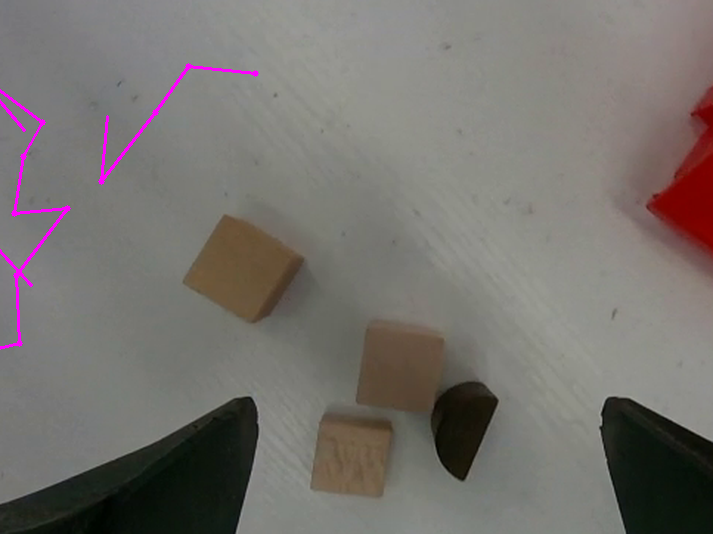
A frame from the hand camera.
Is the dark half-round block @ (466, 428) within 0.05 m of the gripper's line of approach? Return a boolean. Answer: false
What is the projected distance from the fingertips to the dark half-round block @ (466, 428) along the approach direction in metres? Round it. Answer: 0.03 m
